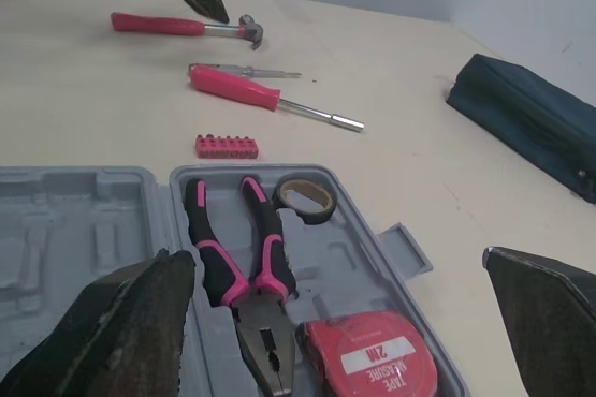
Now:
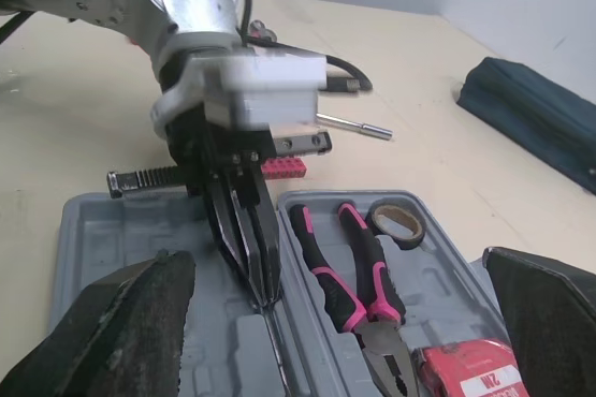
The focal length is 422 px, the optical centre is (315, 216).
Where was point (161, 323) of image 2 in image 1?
on the gripper
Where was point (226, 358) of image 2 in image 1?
hidden
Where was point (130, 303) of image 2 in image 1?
on the gripper
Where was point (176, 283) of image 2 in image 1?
on the gripper
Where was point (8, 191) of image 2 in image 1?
out of view
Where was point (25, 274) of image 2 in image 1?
out of view
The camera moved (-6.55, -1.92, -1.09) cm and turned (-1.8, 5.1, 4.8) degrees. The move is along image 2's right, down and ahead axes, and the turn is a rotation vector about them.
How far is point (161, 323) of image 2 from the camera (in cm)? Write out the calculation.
Same point in image 1: it moves with the camera, so can't triangulate
Estimated depth ≈ 7.7 cm
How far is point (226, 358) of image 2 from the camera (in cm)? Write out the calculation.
Same point in image 1: hidden, so can't triangulate
Estimated depth ≈ 19.9 cm
